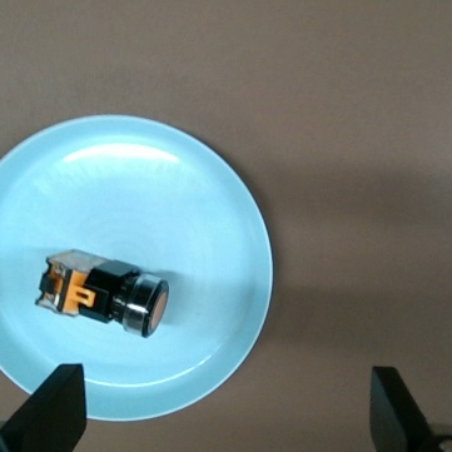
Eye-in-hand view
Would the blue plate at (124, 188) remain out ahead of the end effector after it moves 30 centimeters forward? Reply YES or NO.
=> NO
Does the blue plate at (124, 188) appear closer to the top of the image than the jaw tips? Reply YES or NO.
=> YES
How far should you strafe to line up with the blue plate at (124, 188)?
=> 7.2 centimeters left
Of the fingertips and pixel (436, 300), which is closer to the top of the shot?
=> pixel (436, 300)
